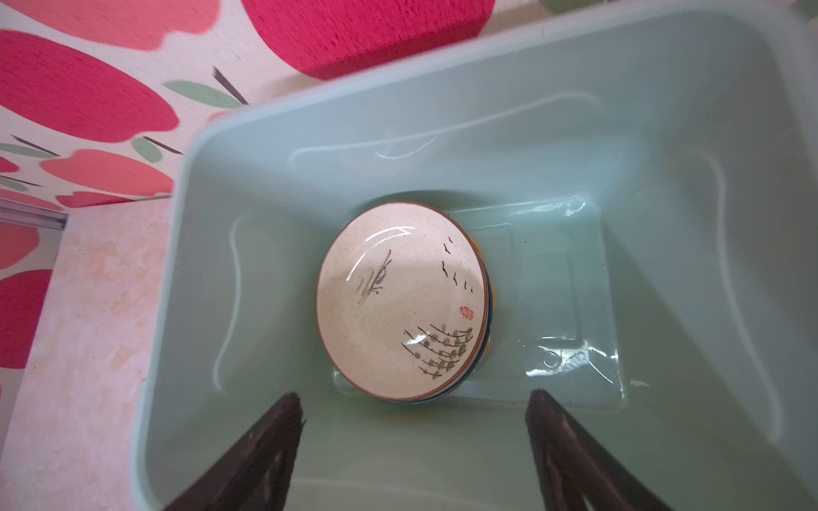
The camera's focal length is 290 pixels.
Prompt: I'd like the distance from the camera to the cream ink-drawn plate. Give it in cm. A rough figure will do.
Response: 30 cm

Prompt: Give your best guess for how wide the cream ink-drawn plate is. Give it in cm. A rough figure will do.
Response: 18 cm

